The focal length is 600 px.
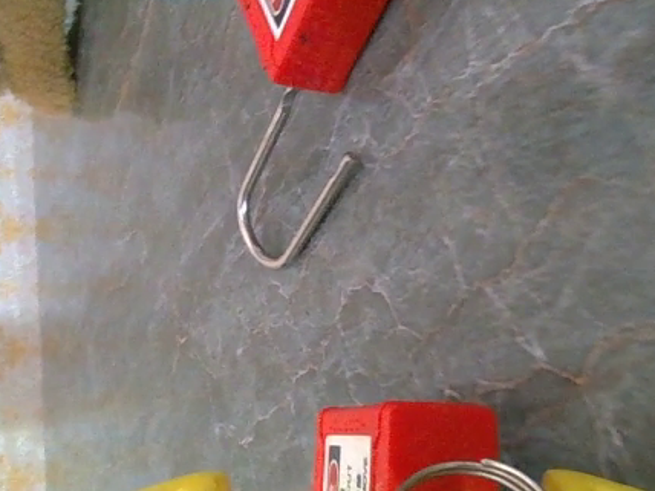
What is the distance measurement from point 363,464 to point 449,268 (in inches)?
1.75

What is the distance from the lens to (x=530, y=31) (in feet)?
0.35

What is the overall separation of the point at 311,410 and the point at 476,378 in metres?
0.07

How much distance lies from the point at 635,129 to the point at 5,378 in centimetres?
74.2

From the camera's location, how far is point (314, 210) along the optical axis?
0.16 metres

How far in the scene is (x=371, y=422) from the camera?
0.326 ft

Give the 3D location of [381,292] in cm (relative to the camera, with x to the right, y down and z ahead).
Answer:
(1.3, 1.1, 14.3)

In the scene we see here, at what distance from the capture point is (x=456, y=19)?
123 millimetres

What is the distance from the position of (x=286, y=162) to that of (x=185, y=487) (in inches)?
4.63

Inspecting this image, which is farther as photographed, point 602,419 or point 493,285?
point 493,285

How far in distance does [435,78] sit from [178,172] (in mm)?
168

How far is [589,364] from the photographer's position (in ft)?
0.31

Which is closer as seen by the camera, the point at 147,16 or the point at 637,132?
the point at 637,132

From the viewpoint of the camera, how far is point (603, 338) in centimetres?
9.2

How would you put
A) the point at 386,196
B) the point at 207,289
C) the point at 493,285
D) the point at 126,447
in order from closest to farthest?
1. the point at 493,285
2. the point at 386,196
3. the point at 207,289
4. the point at 126,447

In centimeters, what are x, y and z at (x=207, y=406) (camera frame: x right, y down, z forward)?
(-4.8, 6.4, 24.0)

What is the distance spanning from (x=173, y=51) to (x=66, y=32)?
0.868 feet

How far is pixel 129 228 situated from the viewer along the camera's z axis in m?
0.34

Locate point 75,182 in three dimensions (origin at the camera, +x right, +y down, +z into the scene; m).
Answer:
(-0.190, -0.047, 0.476)

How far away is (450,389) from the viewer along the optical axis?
122mm

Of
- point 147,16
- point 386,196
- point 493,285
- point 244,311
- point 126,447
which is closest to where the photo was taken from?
point 493,285

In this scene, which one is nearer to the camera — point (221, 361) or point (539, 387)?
point (539, 387)

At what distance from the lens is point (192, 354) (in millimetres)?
255
